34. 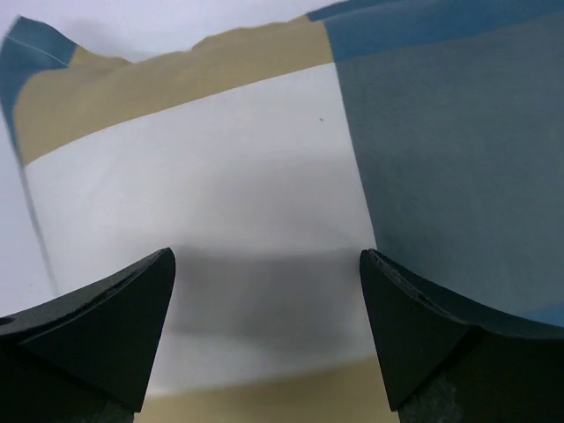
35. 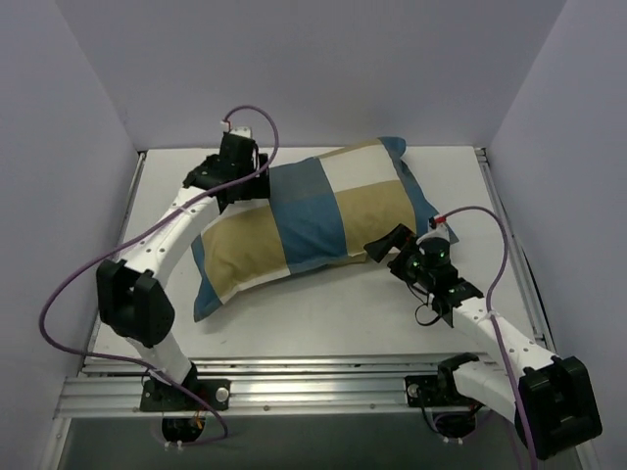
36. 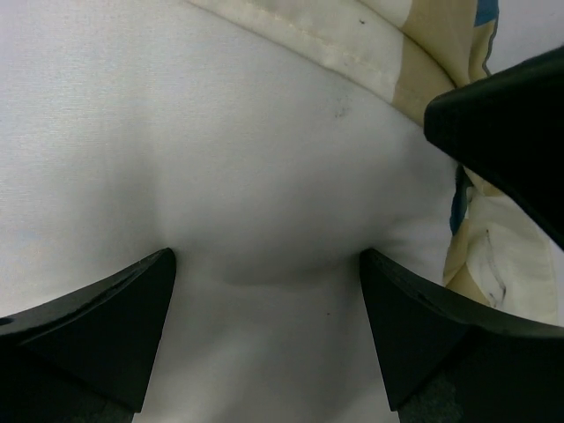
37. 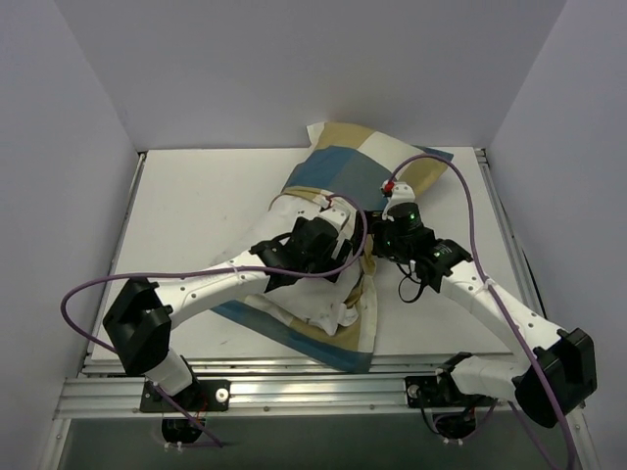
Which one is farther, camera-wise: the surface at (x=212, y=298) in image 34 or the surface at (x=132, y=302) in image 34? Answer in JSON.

{"result": "surface at (x=212, y=298) in image 34"}

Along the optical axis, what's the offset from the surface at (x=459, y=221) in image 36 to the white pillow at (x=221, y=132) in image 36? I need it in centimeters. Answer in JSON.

{"result_cm": -3.5}

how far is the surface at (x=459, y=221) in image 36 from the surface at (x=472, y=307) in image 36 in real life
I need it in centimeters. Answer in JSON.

{"result_cm": 9.0}

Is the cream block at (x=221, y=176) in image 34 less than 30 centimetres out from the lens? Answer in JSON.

{"result": true}

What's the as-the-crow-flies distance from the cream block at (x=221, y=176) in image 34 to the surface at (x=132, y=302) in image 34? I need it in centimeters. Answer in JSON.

{"result_cm": 7.2}

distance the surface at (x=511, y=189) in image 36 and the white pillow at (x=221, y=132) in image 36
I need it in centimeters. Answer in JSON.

{"result_cm": 9.2}

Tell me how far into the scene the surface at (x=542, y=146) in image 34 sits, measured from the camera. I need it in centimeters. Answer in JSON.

{"result_cm": 14.6}

